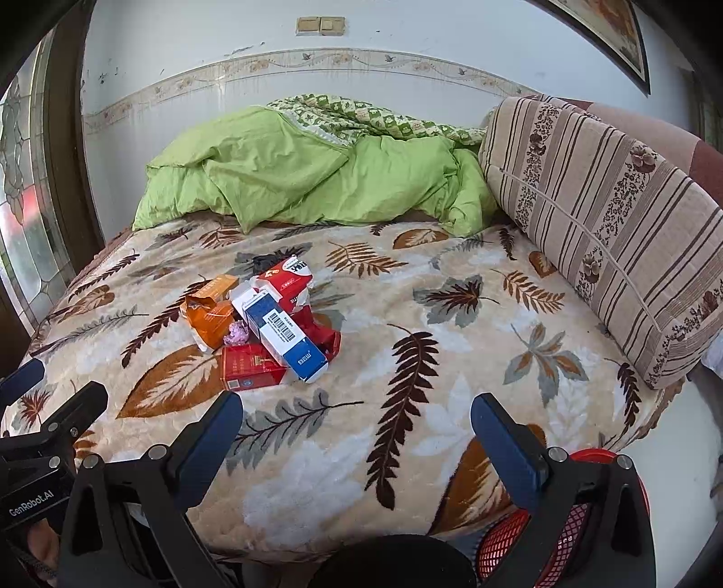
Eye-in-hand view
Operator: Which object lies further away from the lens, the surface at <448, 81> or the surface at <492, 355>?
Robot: the surface at <448, 81>
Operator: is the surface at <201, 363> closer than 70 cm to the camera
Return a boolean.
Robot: true
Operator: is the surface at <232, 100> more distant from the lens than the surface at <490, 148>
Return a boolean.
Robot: true
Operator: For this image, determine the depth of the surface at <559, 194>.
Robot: ~44.3 cm
